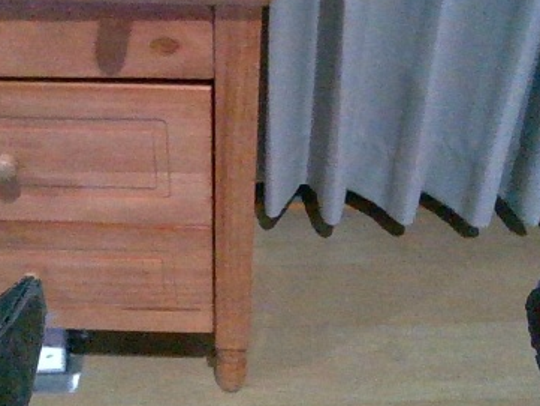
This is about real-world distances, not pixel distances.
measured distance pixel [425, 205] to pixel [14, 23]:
832 mm
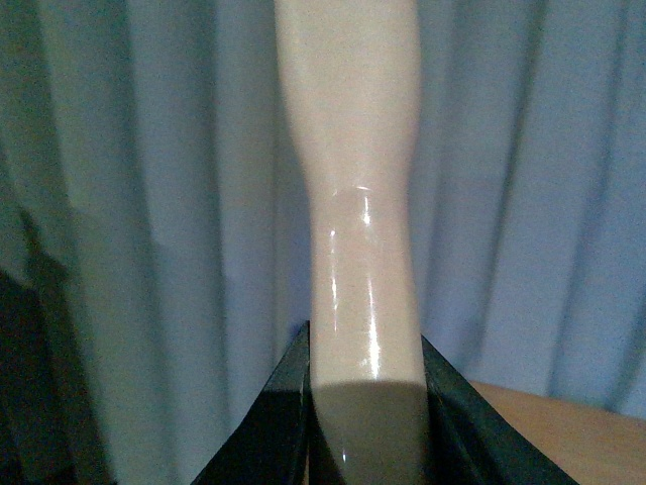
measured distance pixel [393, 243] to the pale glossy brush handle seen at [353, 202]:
12 mm
